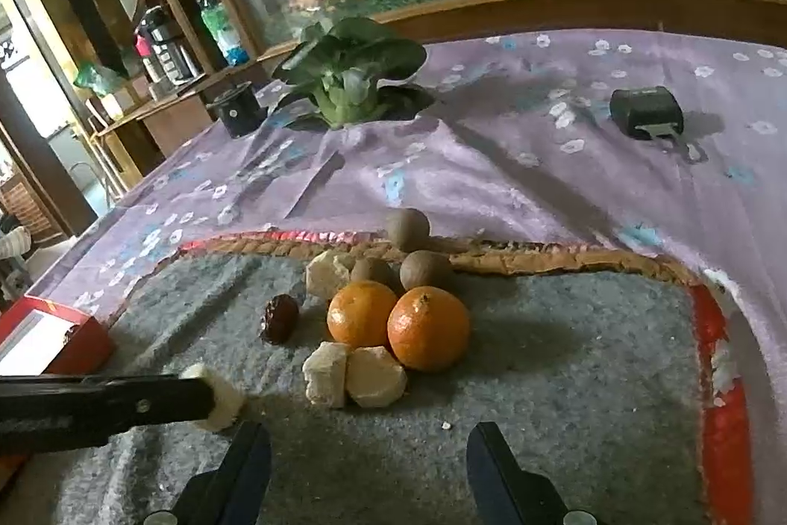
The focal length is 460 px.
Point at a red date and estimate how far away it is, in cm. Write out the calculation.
Location: (279, 318)
Opposite edges: (271, 344), (288, 293)
Size in pixels = √((288 − 271)² + (344 − 293)²) = 54 px
True size ≈ 2.8 cm
Distance from the camera = focal length × true size ÷ size in pixels = 460 × 2.8 ÷ 54 = 23.9 cm
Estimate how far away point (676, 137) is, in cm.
25.4
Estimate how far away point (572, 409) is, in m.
0.16
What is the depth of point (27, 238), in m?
2.74
